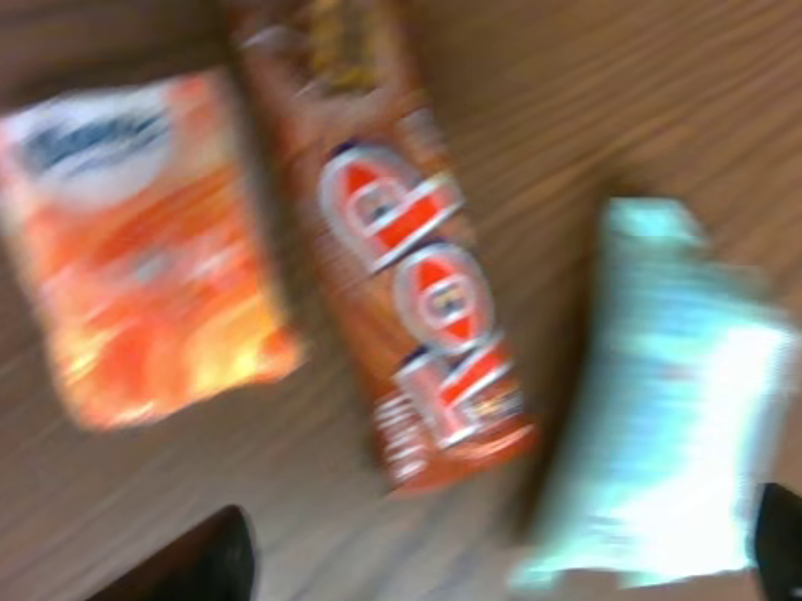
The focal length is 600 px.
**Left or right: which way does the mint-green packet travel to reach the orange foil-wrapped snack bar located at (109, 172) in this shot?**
Left.

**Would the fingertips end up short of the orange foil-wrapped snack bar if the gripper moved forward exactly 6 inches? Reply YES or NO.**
NO.

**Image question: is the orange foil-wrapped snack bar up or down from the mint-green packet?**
Up.

